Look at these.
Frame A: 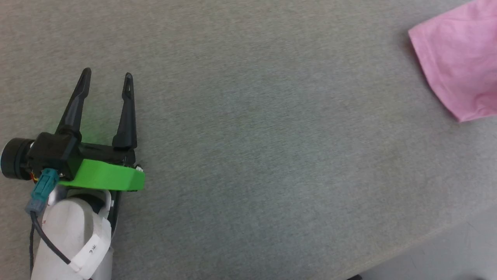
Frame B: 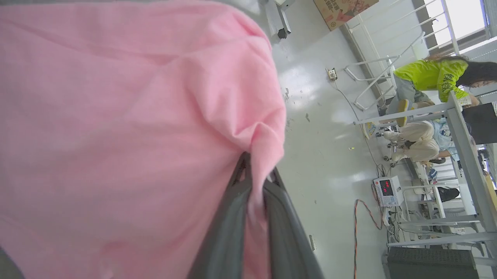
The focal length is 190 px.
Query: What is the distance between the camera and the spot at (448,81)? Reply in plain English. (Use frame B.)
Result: I'd estimate 1.59 m.
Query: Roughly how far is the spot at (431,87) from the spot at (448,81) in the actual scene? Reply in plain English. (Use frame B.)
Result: About 0.12 m.
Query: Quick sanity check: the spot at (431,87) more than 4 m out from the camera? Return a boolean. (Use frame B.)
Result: False
